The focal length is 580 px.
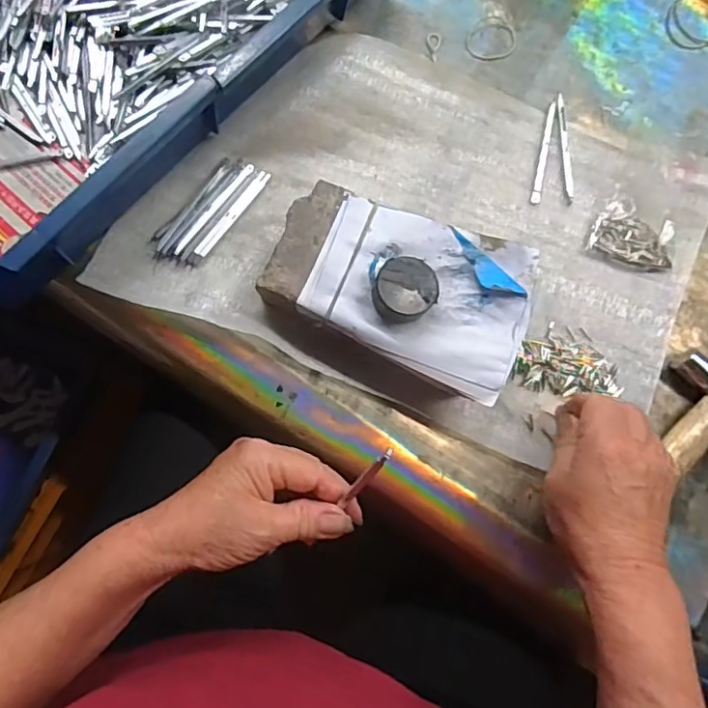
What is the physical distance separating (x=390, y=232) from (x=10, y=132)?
301 mm

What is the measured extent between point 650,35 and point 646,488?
367mm

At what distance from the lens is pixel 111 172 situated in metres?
0.34

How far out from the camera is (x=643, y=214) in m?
0.45

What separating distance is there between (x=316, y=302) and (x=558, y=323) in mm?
179

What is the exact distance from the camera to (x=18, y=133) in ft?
1.31

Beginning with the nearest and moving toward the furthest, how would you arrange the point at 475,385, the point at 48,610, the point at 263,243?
the point at 48,610
the point at 475,385
the point at 263,243

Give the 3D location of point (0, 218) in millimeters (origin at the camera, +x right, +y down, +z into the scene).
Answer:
(-262, -100, 390)

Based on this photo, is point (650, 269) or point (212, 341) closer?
point (212, 341)

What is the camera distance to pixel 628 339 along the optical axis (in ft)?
1.45

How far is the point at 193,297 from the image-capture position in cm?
39.9

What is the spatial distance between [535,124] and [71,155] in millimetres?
359

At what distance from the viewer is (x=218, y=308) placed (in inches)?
15.64

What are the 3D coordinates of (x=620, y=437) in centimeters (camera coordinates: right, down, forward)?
(14.6, 4.4, 35.9)

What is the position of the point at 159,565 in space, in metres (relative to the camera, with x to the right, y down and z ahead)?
(-0.104, 0.110, 0.309)

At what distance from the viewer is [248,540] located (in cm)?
31.6

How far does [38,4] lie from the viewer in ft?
1.29

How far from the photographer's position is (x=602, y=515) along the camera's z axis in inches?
13.62

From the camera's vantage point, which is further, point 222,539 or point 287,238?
point 287,238

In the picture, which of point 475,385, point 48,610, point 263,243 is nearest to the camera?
point 48,610

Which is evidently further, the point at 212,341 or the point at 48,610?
the point at 212,341

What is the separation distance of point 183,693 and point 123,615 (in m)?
0.06

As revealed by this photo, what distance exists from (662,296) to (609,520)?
186mm
